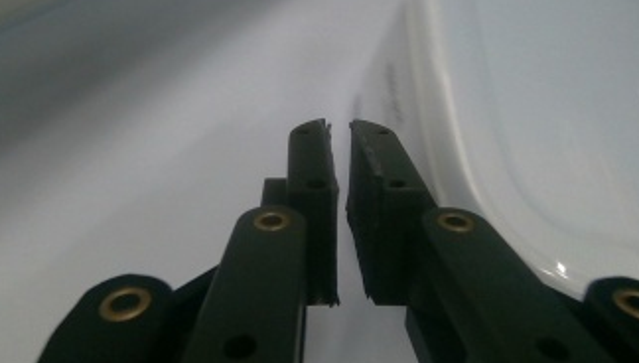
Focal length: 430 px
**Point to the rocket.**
I can't spot any rocket.

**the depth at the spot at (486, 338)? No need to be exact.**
5 cm

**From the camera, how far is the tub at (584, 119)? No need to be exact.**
20 cm

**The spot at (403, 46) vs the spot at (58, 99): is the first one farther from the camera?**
yes

